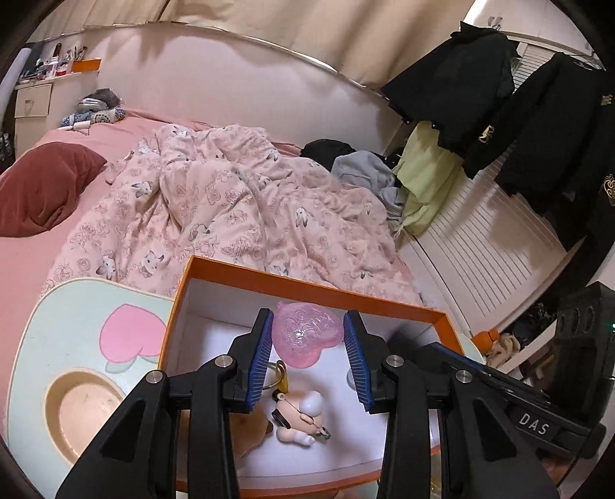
### How far apart are the point at (296, 125) and the point at (324, 335) in real space, point to point?
A. 1312 mm
B. 2479 mm
A. 1312 mm

### Who's closer to the camera, the figurine at pixel (304, 420) or the point at (316, 164)?
A. the figurine at pixel (304, 420)
B. the point at (316, 164)
A. the figurine at pixel (304, 420)

### Give me the depth of the point at (296, 125).
A. 1173 mm
B. 171 mm
C. 326 mm
D. 618 mm
A. 1173 mm

### Is the orange box at pixel (308, 286) farther from the camera than the point at (324, 335)?
A. Yes
B. No
A. Yes

### Let me know the depth of the point at (480, 198).
A. 729 mm
B. 104 mm
C. 199 mm
D. 381 mm
A. 729 mm

